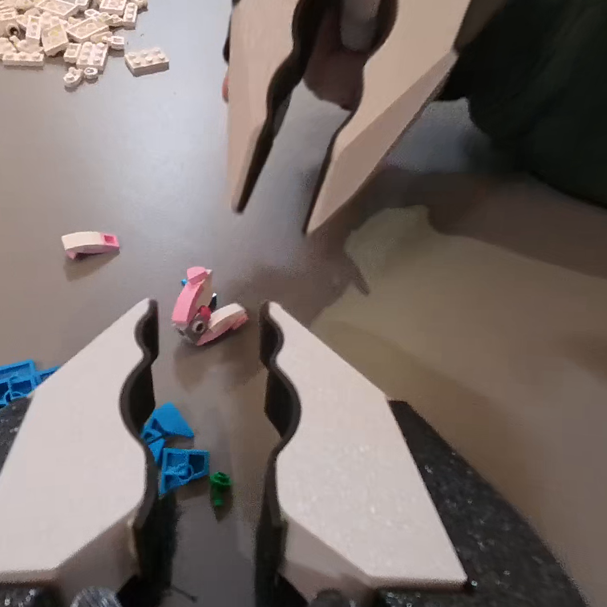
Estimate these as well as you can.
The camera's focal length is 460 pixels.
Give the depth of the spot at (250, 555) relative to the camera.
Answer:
The spot at (250, 555) has a depth from the camera of 5.6 in.
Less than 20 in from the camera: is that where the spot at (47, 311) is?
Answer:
yes
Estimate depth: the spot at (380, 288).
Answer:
Judging by eye, the spot at (380, 288) is 8.7 in from the camera.
